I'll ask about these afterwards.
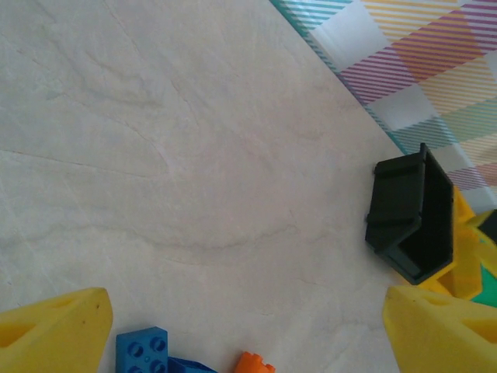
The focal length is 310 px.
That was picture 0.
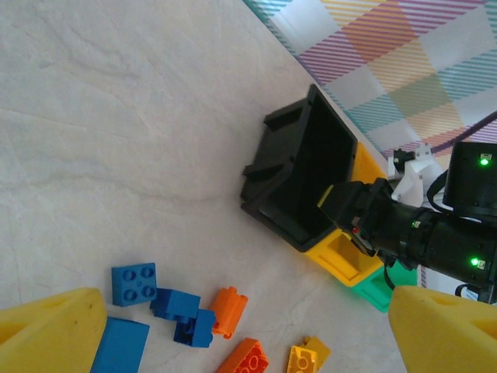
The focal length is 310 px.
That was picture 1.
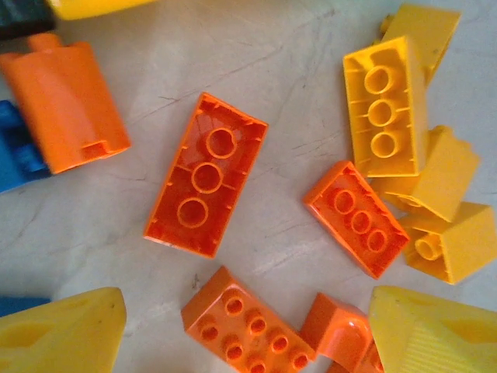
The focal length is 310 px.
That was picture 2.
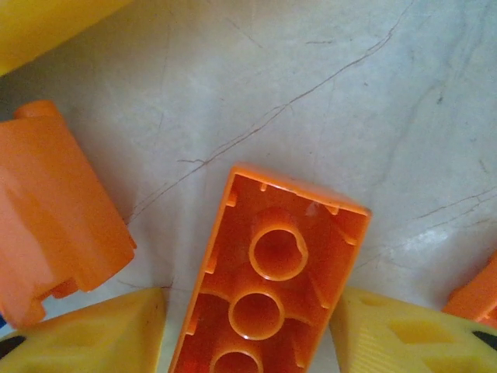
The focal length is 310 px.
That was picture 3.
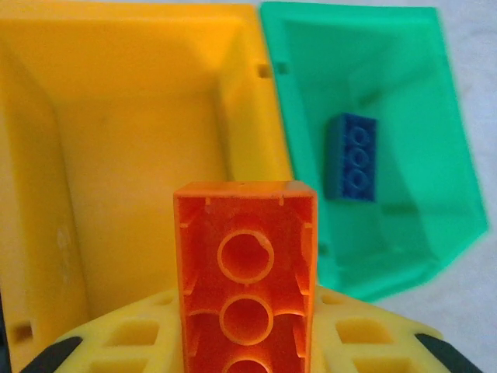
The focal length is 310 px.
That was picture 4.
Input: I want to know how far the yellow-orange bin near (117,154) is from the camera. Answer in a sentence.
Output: The distance between the lens and the yellow-orange bin near (117,154) is 191 mm.
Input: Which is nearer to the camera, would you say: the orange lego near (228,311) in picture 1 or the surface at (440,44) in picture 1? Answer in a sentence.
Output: Between the orange lego near (228,311) in picture 1 and the surface at (440,44) in picture 1, the one that comes first in depth is the orange lego near (228,311) in picture 1.
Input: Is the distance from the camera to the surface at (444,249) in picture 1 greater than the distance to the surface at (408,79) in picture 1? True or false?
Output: false
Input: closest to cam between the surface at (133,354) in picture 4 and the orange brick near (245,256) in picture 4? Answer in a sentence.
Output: In the depth comparison of the surface at (133,354) in picture 4 and the orange brick near (245,256) in picture 4, the closer one is the surface at (133,354) in picture 4.
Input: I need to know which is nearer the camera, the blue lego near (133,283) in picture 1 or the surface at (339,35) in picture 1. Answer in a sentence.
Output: Between the blue lego near (133,283) in picture 1 and the surface at (339,35) in picture 1, the one that comes first in depth is the blue lego near (133,283) in picture 1.
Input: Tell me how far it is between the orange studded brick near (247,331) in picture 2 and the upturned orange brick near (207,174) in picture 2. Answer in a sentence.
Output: The straight-line distance between the orange studded brick near (247,331) in picture 2 and the upturned orange brick near (207,174) in picture 2 is 76 mm.
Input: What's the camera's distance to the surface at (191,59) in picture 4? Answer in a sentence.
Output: The surface at (191,59) in picture 4 appears at a camera distance of 171 mm.
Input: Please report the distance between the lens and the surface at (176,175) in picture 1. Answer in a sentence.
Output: From the lens, the surface at (176,175) in picture 1 is about 322 mm away.
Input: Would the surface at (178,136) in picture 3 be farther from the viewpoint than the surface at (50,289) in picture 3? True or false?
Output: true
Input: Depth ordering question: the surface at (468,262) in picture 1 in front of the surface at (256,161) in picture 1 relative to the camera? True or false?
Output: true
